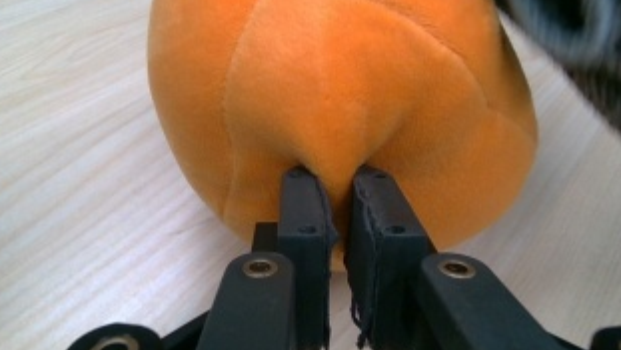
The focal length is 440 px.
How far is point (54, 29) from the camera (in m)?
0.259
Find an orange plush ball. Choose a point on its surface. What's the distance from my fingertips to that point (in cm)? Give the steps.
Where the fingertips would meet: at (334, 208), depth ~ 11.4 cm
Orange plush ball: at (334, 71), depth ~ 8.8 cm
Ahead = object depth - fingertip depth = 8.8 - 11.4 = -2.6 cm
Right of the fingertips ~ -0.2 cm
Down from the fingertips ~ -3.0 cm
Straight-line distance = sqrt(ahead**2 + right**2 + down**2) = sqrt((-2.6)**2 + (-0.2)**2 + (-3.0)**2) = 4.0 cm
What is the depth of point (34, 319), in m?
0.153
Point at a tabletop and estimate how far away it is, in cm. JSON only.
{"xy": [2, 141], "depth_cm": 20.2}
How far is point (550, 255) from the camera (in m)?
0.189
